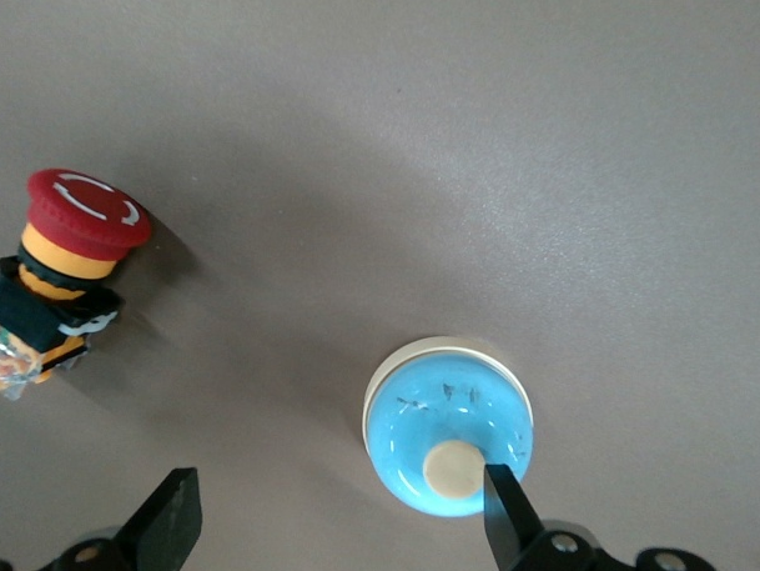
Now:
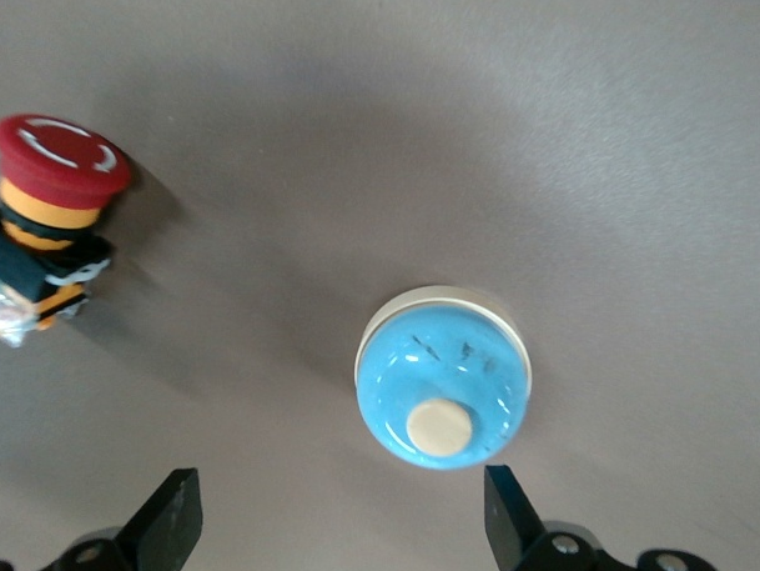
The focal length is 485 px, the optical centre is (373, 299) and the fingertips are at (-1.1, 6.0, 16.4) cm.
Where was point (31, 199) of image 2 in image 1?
[55, 247]
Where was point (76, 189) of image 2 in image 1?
[100, 240]
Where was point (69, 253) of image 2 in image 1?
[80, 303]
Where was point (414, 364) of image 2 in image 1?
[425, 409]
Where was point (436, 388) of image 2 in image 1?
[448, 430]
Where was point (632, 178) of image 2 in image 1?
[616, 247]
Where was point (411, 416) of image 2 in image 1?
[426, 460]
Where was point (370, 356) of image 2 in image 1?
[380, 404]
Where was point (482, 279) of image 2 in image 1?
[484, 333]
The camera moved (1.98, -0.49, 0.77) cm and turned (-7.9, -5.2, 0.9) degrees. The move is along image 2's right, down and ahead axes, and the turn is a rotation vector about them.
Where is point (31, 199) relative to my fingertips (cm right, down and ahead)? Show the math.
In image 1: (55, 247)
Lens distortion: small
Without the rotation = (55, 247) rotated by (7.9, 5.2, -0.9) degrees = (107, 187)
Disparity in x = 107 − 31 = 76 px
Pixels from centre = 107 − 373 = -266 px
Depth = (focal length × move right − pixels from centre × move ahead) ÷ disparity = (485 × 1.98 − (-266) × 0.77) ÷ 76 = (960.3 − (-204.82)) ÷ 76 = 1165.12 ÷ 76 = 15.3 cm
Right of the camera = (x − centre x) × depth ÷ focal length = (31 − 373) × 15.3 ÷ 485 = -10.8 cm
Down from the camera = (y − centre y) × depth ÷ focal length = (199 − 299) × 15.3 ÷ 485 = -3.2 cm
Offset = (right, down, depth) − fingertips = (-10.8, -3.2, 15.3) − (-1.1, 6.0, 16.4) = (-9.7, -9.2, -1.1) cm
Between the fingers? no
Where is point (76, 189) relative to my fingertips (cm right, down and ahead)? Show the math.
In image 1: (100, 240)
Lens distortion: small
Without the rotation = (100, 240) rotated by (7.9, 5.2, -0.9) degrees = (148, 179)
Disparity in x = 148 − 76 = 72 px
Pixels from centre = 148 − 373 = -225 px
Depth = (focal length × move right − pixels from centre × move ahead) ÷ disparity = (485 × 1.98 − (-225) × 0.77) ÷ 72 = (960.3 − (-173.25)) ÷ 72 = 1133.55 ÷ 72 = 15.7 cm
Right of the camera = (x − centre x) × depth ÷ focal length = (76 − 373) × 15.7 ÷ 485 = -9.6 cm
Down from the camera = (y − centre y) × depth ÷ focal length = (189 − 299) × 15.7 ÷ 485 = -3.6 cm
Offset = (right, down, depth) − fingertips = (-9.6, -3.6, 15.7) − (-1.1, 6.0, 16.4) = (-8.5, -9.6, -0.7) cm
Between the fingers? no
